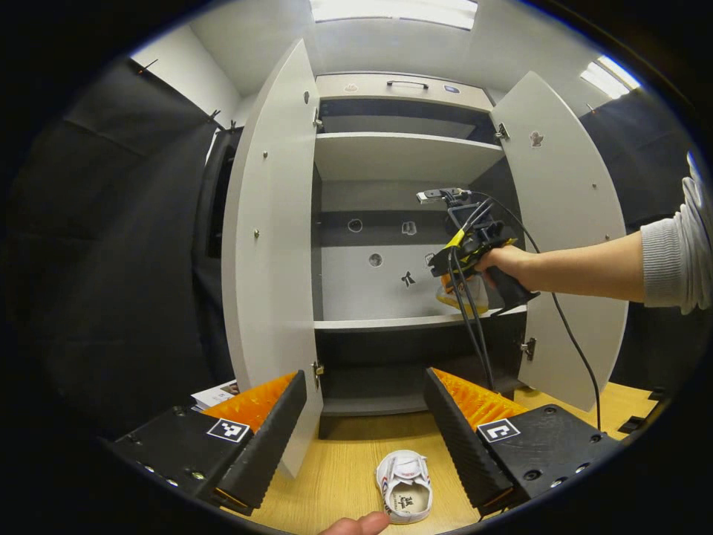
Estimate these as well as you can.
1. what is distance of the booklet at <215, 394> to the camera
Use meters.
0.439
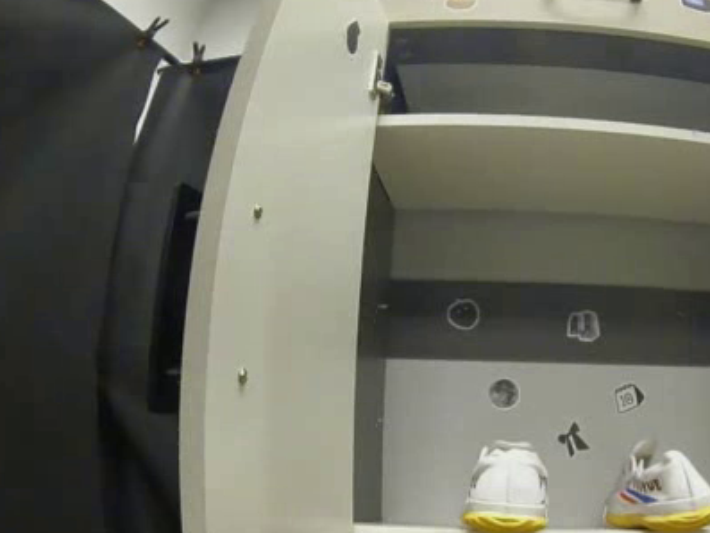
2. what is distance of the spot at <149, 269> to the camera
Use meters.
1.041
